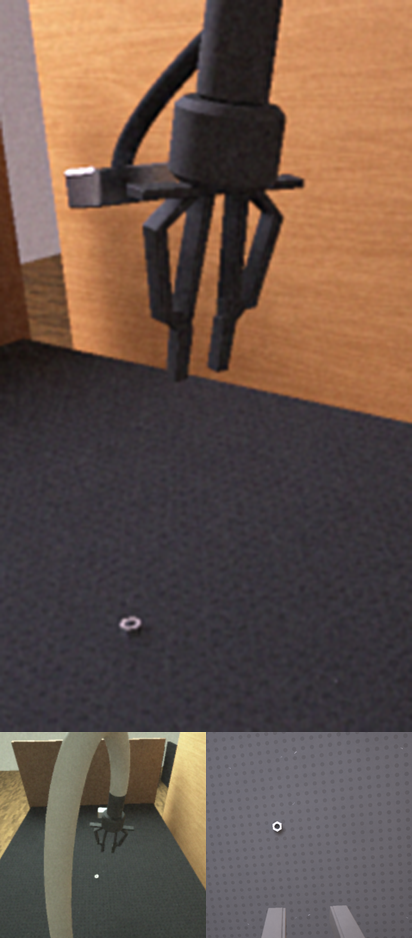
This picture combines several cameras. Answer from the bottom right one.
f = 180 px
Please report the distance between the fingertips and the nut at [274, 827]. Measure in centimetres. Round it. 18 centimetres.
